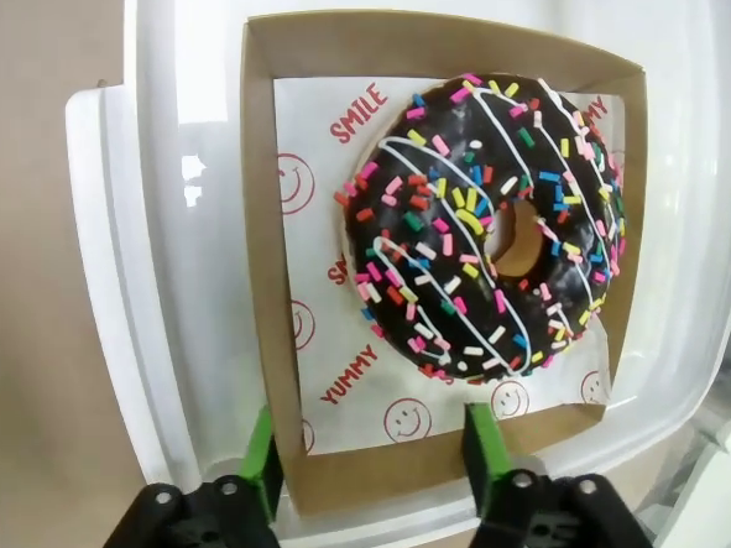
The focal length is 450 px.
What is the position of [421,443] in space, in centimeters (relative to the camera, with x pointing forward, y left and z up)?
(15.8, -2.1, -6.3)

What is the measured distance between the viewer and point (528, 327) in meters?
0.124

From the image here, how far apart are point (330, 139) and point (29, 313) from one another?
0.362 feet

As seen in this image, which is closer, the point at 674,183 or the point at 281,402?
the point at 281,402

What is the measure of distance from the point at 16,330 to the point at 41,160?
57mm

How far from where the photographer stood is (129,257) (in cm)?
10.3

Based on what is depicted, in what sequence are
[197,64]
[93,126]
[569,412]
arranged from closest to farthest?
[93,126]
[197,64]
[569,412]

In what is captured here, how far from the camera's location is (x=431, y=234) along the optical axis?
0.374 feet

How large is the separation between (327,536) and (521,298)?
4.28 inches

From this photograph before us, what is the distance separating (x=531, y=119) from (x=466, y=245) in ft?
0.135

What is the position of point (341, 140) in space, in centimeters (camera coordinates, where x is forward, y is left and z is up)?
(12.4, 0.7, 3.8)

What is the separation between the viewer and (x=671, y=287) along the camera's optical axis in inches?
7.73

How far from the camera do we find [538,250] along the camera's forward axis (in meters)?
0.130

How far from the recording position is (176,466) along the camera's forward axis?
0.119 meters

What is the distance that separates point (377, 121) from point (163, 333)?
3.30 inches

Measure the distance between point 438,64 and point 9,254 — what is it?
0.142 meters

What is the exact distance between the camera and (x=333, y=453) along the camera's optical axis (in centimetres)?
15.3

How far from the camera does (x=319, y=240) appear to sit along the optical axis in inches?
5.39

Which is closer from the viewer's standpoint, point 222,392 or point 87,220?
point 87,220

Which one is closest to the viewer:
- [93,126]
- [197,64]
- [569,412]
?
[93,126]

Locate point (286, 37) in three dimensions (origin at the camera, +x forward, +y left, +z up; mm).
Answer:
(91, 17, 53)

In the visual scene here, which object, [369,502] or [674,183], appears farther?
[674,183]

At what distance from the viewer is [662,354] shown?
20.6 centimetres
